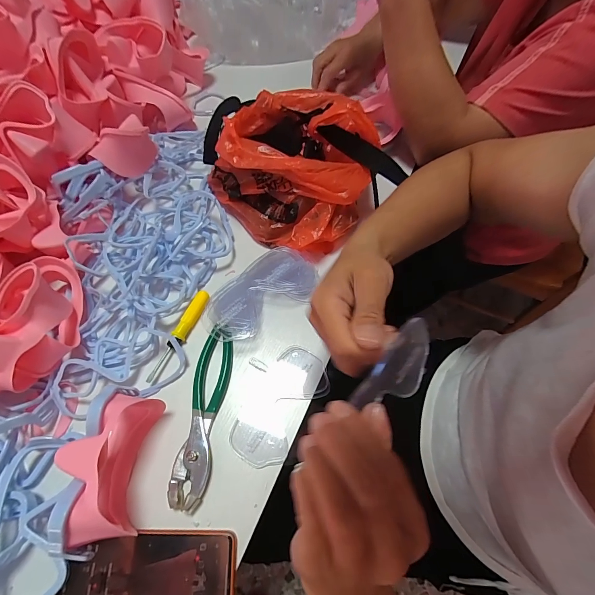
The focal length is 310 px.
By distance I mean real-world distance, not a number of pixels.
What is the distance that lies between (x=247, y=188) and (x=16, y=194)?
1.066ft

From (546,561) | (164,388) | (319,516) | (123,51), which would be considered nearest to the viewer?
(319,516)

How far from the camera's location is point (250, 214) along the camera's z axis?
44.4cm

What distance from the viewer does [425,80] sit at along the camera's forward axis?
46.6 centimetres

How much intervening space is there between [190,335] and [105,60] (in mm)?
503

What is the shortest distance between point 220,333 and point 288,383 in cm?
10.3

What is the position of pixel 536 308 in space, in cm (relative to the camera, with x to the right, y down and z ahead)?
(64.7, 4.0, 91.8)

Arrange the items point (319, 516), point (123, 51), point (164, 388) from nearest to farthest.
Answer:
point (319, 516) < point (164, 388) < point (123, 51)

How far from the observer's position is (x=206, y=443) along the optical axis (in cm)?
31.1

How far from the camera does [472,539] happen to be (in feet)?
1.101

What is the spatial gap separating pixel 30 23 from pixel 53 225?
0.325 m

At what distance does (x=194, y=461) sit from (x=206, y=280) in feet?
0.749

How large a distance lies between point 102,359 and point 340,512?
333mm

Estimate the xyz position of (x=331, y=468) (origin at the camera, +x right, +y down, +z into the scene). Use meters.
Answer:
(0.016, 0.084, 0.145)

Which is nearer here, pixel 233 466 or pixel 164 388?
pixel 233 466

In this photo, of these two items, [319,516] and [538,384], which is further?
[538,384]

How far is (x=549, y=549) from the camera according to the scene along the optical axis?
0.201m

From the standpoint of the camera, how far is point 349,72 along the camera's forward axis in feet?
1.988

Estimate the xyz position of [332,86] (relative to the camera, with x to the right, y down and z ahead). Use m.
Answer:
(0.058, -0.384, 0.620)

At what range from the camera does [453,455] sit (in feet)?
1.190

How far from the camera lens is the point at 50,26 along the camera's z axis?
0.488 metres

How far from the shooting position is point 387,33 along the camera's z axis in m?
0.463

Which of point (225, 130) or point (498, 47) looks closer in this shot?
point (225, 130)
